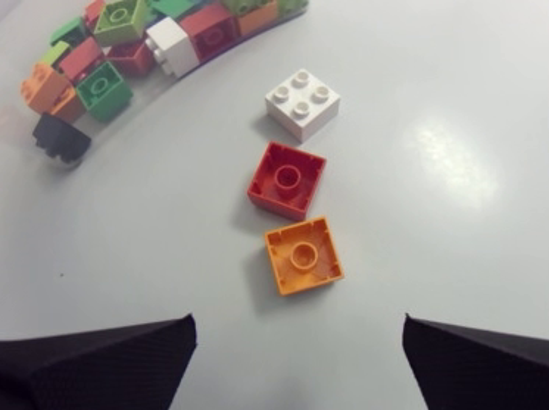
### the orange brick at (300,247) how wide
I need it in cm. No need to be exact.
About 3 centimetres.

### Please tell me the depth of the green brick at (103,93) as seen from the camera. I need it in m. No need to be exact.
About 0.16 metres.

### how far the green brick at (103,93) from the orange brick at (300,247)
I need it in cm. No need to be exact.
About 15 centimetres.

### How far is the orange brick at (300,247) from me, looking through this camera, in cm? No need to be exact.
About 16 centimetres.

